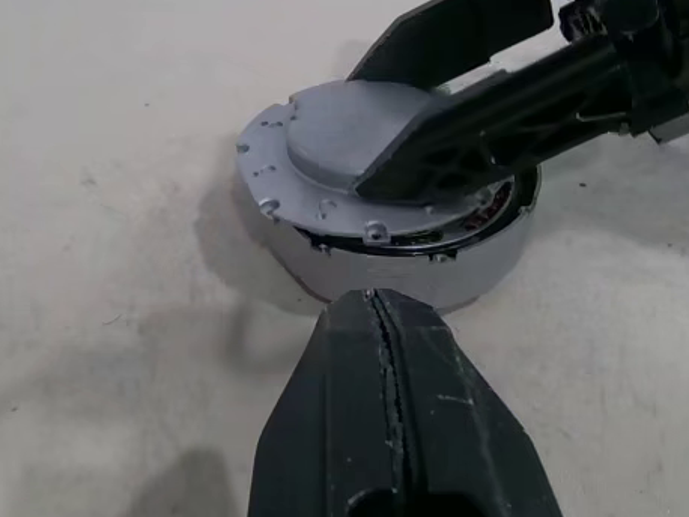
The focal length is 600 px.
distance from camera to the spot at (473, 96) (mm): 148
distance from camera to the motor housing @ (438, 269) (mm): 166
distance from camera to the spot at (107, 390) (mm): 162
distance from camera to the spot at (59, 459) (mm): 148
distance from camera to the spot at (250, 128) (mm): 199
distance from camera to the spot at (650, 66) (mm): 141
